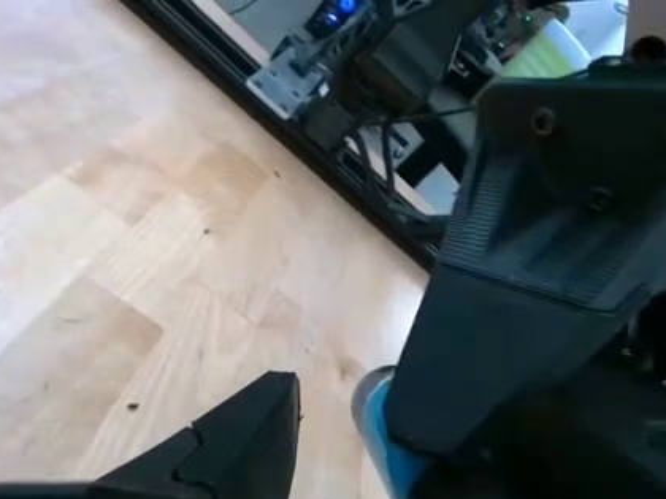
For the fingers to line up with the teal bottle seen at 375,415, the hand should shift 0.6 cm to the left.
